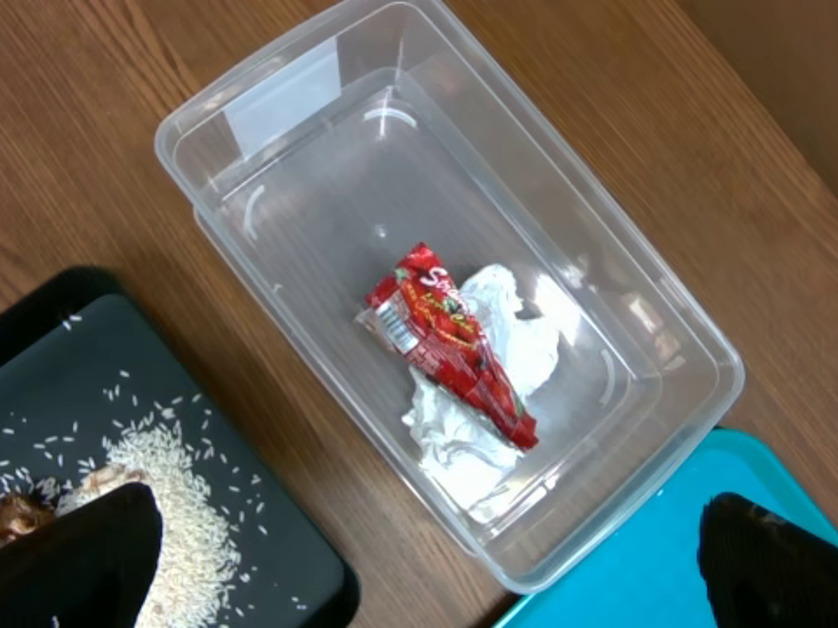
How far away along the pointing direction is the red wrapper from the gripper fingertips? For the fingertips to be even with the red wrapper, the arm must advance 229 mm.
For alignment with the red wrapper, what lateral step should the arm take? The TCP must translate sideways to align with the red wrapper, by 5 mm to the left.
